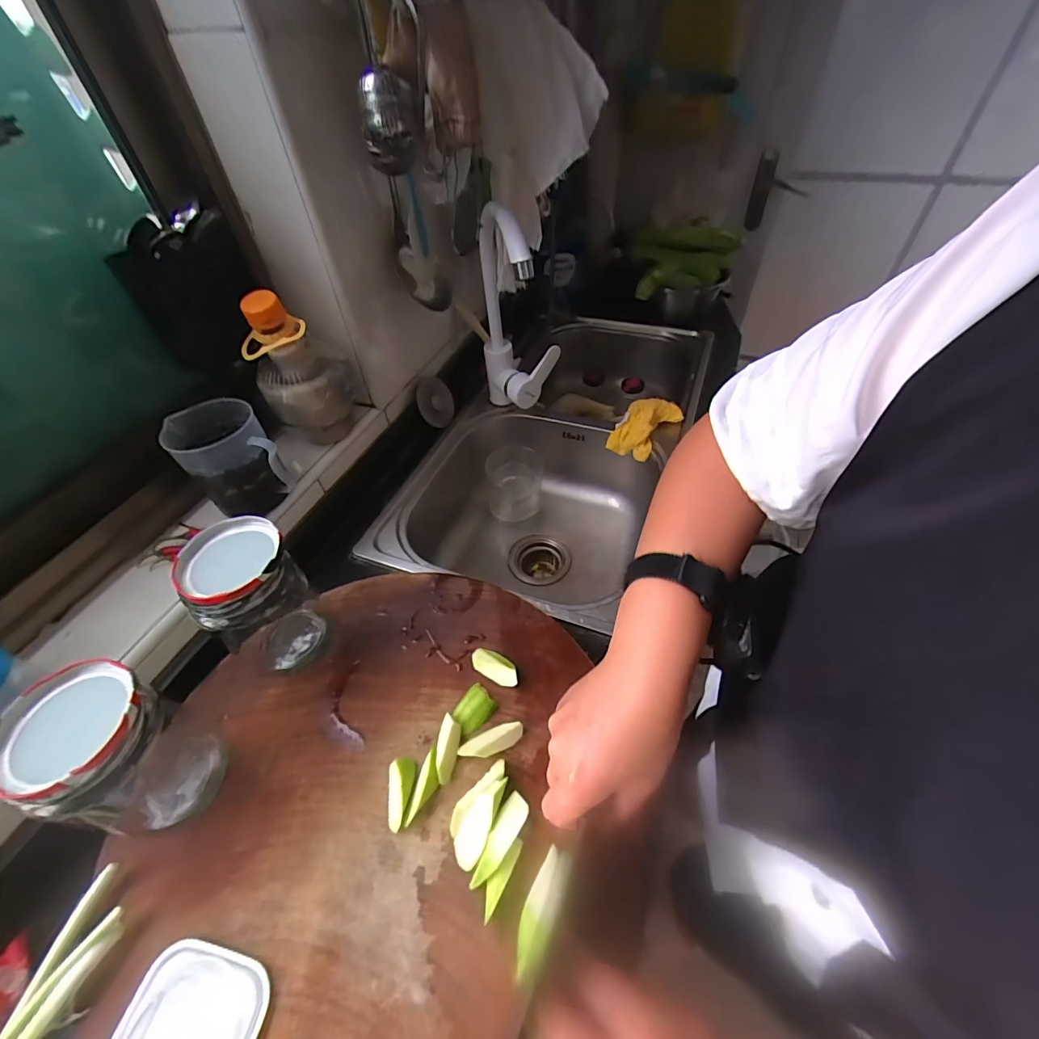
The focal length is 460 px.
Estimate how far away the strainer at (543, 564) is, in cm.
86.0
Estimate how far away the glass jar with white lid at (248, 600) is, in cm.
43.1
